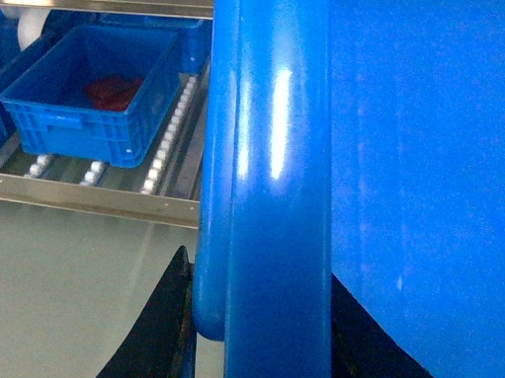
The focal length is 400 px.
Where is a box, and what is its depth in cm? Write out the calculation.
Location: (268, 169)
Endpoints: (205, 158), (329, 158)
Size in the image = 329 − 205 = 124 px
Real size ≈ 2.1 cm
Depth = focal length × real size ÷ size in the image = 400 × 2.1 ÷ 124 = 6.8 cm
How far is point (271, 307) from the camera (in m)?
0.064
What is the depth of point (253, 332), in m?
0.064
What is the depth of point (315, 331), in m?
0.063
